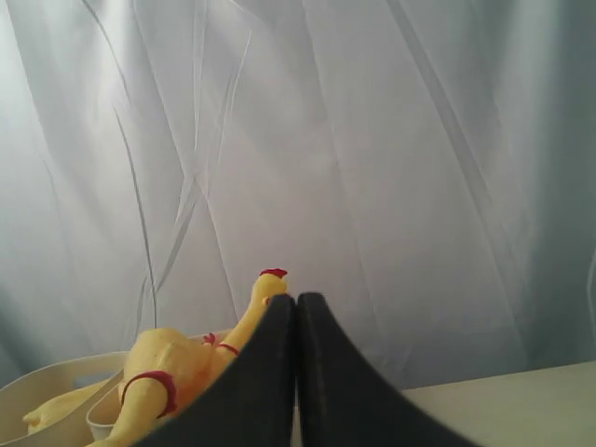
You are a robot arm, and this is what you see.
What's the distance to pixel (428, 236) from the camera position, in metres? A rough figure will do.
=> Around 0.77m.
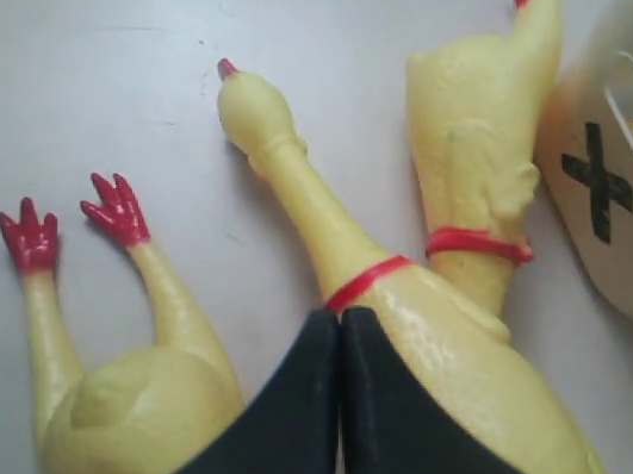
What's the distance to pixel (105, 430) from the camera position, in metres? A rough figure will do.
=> Around 0.23m.
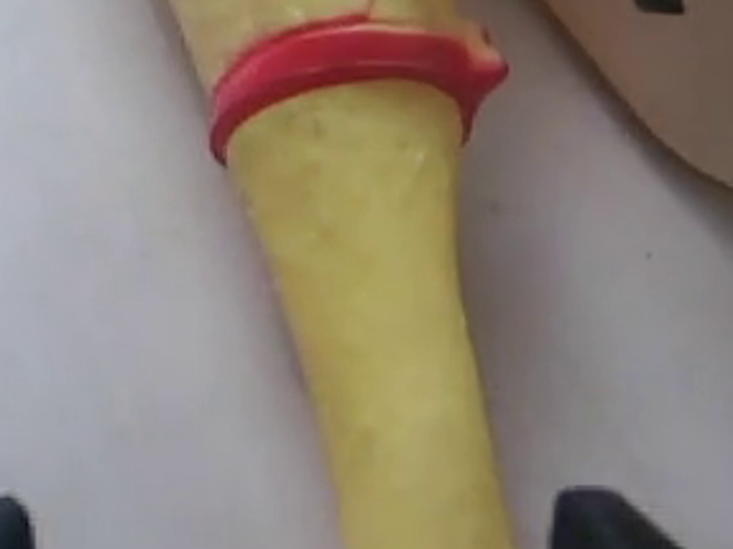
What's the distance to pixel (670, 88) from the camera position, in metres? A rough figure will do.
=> Around 0.27m.
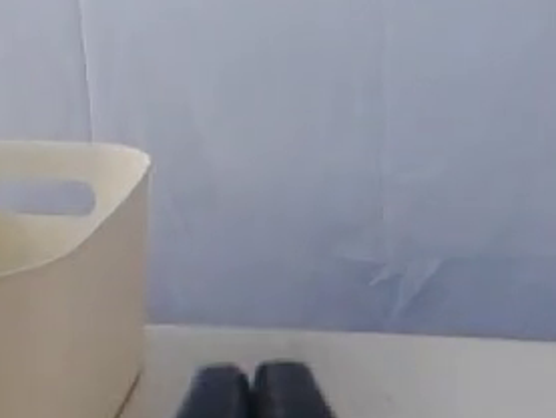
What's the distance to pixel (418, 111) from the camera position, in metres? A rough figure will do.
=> Around 0.78m.
